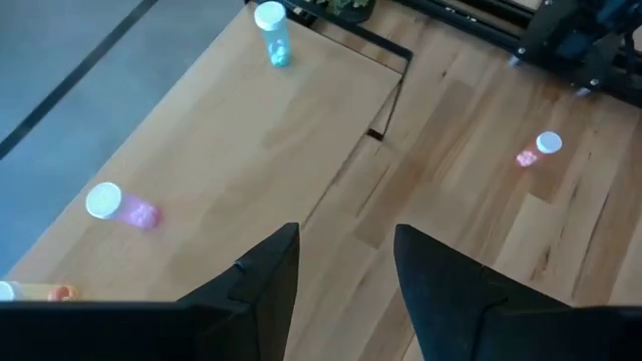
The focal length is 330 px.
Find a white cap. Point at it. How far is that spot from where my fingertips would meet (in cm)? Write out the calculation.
Where the fingertips would meet: pixel (353, 240), depth ≈ 11.0 cm
White cap: pixel (271, 18), depth ≈ 28.4 cm
Forward = object depth − fingertip depth = 28.4 − 11.0 = 17.4 cm
Right of the fingertips ≈ -5.6 cm
Down from the fingertips ≈ -16.4 cm
Distance = √(forward² + right² + down²) = √(17.4² + (-5.6)² + (-16.4)²) = 24.6 cm
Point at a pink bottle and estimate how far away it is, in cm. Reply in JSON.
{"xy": [112, 205], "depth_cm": 23.4}
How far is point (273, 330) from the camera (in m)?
0.07
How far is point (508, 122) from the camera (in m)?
0.47
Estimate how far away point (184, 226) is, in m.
0.29
